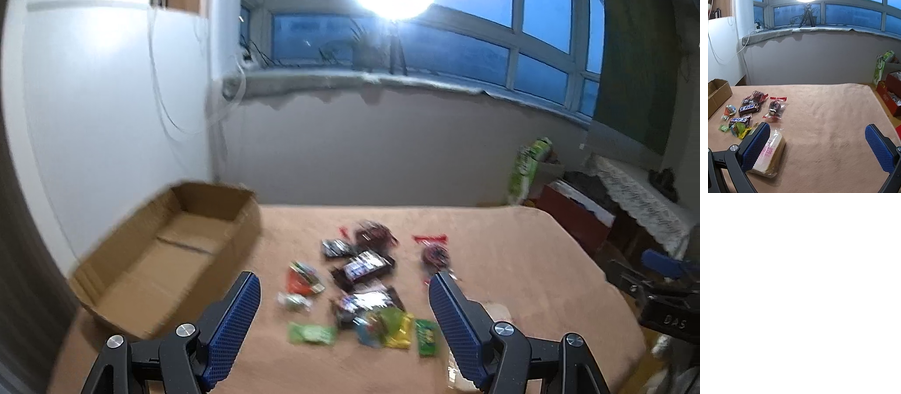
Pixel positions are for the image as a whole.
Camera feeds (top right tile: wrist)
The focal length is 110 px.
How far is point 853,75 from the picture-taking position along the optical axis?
98.2 centimetres

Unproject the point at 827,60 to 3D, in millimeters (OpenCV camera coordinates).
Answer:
(186, -301, 903)

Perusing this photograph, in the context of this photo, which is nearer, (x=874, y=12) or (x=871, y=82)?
(x=871, y=82)

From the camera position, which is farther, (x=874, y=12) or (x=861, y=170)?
(x=874, y=12)

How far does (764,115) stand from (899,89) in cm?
93.8

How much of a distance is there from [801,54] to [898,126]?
936mm

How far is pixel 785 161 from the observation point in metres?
0.233

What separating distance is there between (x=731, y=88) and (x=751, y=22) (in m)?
0.940

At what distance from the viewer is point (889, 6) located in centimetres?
103.9

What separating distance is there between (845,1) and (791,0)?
770mm

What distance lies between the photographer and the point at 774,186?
181 millimetres

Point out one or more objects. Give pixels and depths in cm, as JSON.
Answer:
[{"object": "pink-covered table", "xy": [825, 122], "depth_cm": 32.2}, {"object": "green bag", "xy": [883, 66], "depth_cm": 81.9}, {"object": "wrapped bread package", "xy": [769, 154], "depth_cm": 20.7}]

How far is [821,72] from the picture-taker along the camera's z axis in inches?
38.08

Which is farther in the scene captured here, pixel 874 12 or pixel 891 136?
pixel 874 12

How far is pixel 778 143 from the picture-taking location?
0.764ft

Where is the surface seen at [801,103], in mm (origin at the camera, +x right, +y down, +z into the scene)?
(-11, 25, 395)

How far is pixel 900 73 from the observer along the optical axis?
0.763 meters

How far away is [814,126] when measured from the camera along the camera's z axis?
0.313 meters
